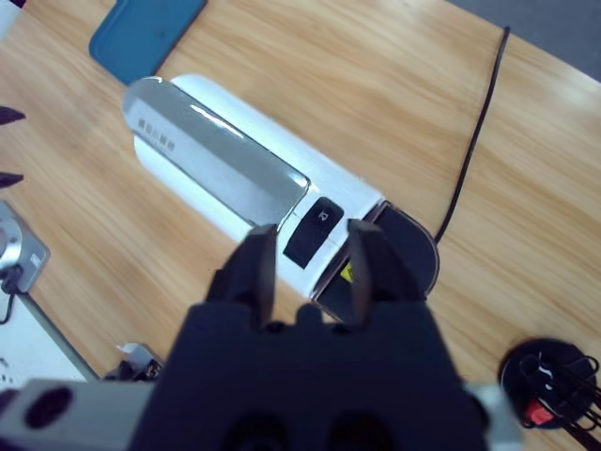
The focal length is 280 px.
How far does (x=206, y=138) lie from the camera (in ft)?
0.67

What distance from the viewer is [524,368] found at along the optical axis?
0.33m

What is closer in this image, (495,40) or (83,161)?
(495,40)

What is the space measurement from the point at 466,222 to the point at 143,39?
0.61 meters

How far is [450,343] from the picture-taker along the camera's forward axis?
36.2cm

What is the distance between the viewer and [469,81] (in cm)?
37.4

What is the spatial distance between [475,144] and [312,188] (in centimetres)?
29.7

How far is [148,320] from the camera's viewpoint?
17.98 inches

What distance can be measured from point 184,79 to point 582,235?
1.534 feet

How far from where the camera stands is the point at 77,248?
49.6cm

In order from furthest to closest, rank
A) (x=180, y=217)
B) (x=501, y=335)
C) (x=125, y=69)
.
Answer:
1. (x=125, y=69)
2. (x=180, y=217)
3. (x=501, y=335)

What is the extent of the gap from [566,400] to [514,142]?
32.3 centimetres

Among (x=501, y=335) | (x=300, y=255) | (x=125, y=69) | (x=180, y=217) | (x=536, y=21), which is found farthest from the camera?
(x=536, y=21)

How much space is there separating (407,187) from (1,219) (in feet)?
2.44

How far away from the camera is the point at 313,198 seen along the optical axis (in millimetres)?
186

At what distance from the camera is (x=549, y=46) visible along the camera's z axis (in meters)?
1.04

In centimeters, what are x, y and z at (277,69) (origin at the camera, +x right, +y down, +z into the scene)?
(-4.8, -26.4, 43.4)

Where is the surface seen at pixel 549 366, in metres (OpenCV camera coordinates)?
(0.288, 0.153, 0.324)

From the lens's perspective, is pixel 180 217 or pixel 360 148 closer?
pixel 360 148

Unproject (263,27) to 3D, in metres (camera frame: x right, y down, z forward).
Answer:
(-0.072, -0.337, 0.443)

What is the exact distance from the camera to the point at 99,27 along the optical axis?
514 millimetres

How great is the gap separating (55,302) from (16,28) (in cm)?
63.0

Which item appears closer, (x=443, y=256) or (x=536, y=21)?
(x=443, y=256)
